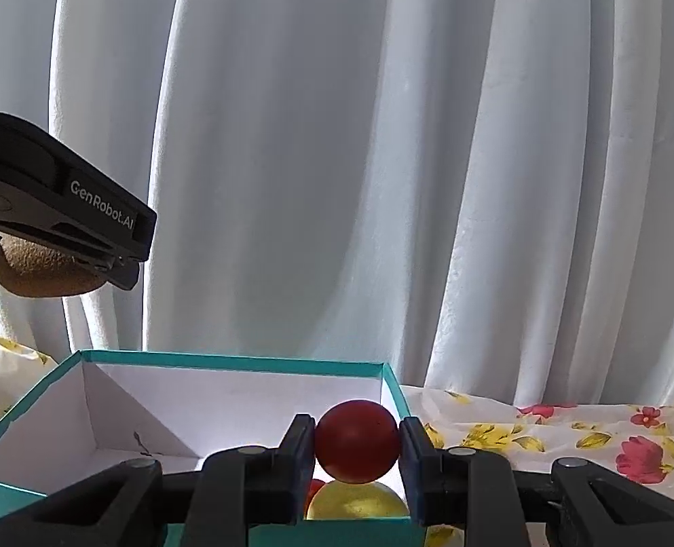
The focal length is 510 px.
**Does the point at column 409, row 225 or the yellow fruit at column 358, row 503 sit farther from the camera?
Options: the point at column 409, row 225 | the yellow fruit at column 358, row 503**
the point at column 409, row 225

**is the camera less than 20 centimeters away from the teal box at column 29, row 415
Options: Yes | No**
No

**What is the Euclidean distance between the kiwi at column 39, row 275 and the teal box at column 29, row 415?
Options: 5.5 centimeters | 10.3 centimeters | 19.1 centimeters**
19.1 centimeters

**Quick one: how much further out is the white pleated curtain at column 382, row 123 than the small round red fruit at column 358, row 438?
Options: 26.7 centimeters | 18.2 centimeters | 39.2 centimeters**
39.2 centimeters

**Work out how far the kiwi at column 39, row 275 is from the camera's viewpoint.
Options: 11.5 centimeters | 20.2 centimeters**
20.2 centimeters

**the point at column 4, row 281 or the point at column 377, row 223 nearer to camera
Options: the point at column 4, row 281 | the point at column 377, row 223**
the point at column 4, row 281

